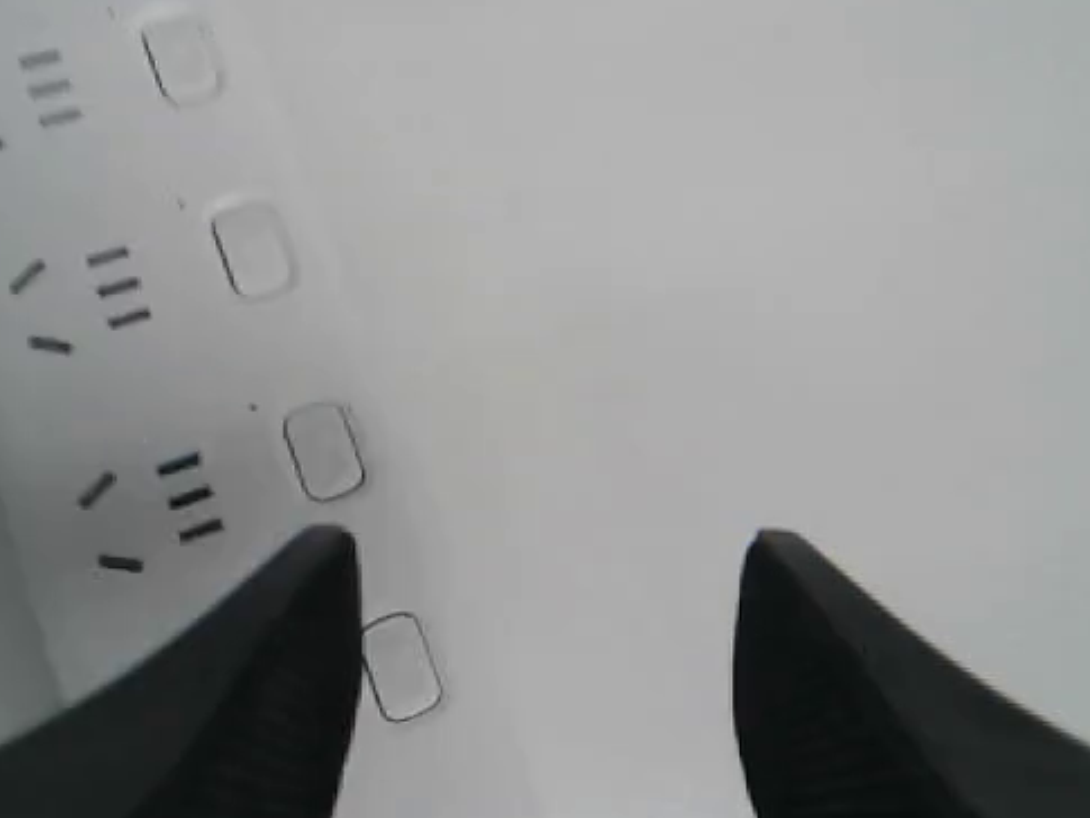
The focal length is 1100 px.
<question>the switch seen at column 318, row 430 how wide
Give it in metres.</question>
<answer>around 0.011 m</answer>
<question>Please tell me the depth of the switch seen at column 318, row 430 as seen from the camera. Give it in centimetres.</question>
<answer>around 20.9 cm</answer>
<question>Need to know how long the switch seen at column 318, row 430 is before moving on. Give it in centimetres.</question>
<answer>around 1.8 cm</answer>
